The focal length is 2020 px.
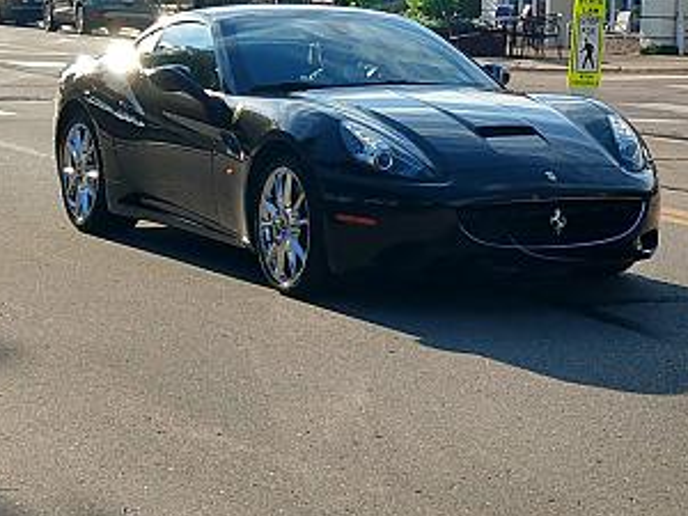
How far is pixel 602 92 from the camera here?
28793 mm

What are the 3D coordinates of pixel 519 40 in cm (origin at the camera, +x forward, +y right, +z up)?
(4485, 390, 485)

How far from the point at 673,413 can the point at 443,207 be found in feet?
6.49

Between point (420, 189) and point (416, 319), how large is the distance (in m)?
0.61

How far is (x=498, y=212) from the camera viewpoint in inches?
352

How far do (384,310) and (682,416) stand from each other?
241 cm

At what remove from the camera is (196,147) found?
1038 centimetres

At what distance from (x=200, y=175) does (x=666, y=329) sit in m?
2.76

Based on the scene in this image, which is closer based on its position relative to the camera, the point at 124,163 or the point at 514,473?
the point at 514,473

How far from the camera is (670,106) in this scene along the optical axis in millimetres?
25289

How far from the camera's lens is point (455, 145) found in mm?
9118

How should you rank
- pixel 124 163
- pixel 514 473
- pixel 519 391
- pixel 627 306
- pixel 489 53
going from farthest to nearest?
pixel 489 53
pixel 124 163
pixel 627 306
pixel 519 391
pixel 514 473

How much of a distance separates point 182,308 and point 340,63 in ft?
5.59

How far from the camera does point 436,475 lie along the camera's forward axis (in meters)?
6.39

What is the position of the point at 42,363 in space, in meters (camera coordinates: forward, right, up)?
(8.19, -1.20, -0.42)

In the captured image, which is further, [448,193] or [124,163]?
[124,163]

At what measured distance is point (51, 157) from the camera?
16.4 metres

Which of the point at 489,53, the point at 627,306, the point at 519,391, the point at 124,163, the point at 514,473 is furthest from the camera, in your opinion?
the point at 489,53

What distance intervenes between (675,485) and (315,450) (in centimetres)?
123

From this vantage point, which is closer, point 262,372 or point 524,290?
point 262,372

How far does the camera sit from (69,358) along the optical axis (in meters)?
8.27

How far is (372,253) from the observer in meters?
9.06

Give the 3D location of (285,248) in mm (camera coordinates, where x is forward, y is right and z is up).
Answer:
(9602, -276, 44)
